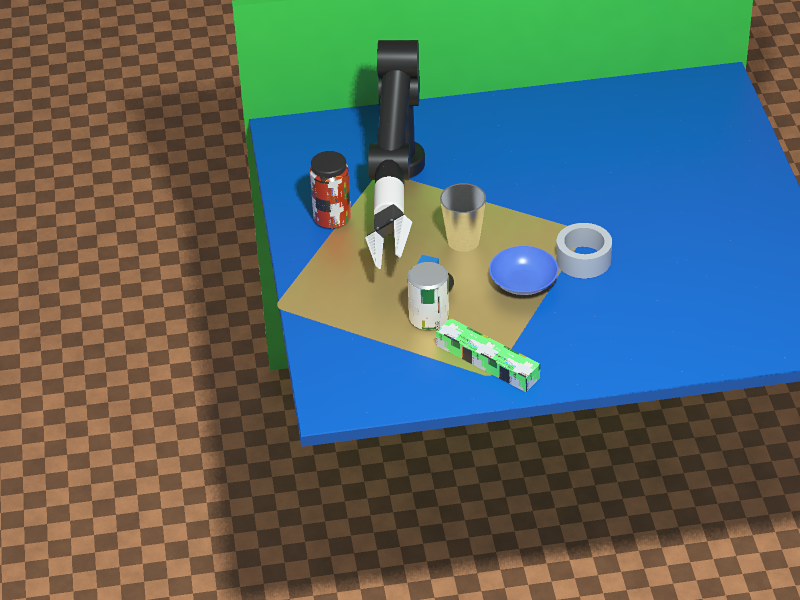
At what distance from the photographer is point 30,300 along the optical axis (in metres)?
4.997

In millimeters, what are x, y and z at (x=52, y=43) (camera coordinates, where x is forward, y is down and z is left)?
(5773, -715, 969)

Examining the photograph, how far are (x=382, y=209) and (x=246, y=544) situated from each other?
910mm

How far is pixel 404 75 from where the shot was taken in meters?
3.969

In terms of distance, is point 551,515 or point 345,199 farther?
point 551,515

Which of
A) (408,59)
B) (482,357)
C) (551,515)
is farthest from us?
(551,515)

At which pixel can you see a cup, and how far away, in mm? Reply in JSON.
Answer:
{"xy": [463, 215], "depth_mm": 3892}

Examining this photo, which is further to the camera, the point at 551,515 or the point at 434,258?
the point at 551,515

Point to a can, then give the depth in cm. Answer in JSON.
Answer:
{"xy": [428, 295], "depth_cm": 374.9}

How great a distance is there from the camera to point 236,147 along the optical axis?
540.8 centimetres

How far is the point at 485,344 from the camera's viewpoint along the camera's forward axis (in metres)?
3.728

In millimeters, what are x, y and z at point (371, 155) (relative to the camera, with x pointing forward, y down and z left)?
(3979, -278, 55)

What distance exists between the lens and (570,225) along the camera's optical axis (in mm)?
3944

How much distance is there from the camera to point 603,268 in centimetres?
390.5

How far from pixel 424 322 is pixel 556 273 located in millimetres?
273

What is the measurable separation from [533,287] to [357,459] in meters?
0.866

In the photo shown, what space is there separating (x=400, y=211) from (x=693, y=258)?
566 mm

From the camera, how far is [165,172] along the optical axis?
5341 millimetres

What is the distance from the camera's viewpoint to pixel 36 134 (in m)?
5.473
